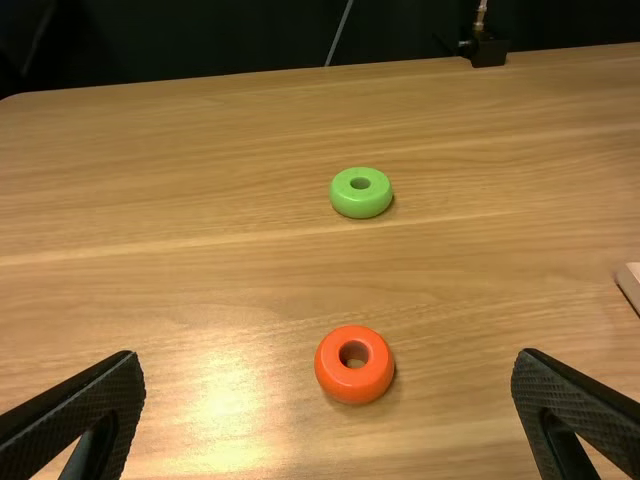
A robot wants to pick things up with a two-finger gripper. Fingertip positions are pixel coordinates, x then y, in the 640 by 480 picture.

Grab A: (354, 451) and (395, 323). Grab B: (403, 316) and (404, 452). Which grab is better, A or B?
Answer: A

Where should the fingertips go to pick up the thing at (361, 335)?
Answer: [[296, 369], [411, 373]]

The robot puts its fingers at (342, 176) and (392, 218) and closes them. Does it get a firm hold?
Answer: Yes

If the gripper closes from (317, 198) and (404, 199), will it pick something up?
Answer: Yes

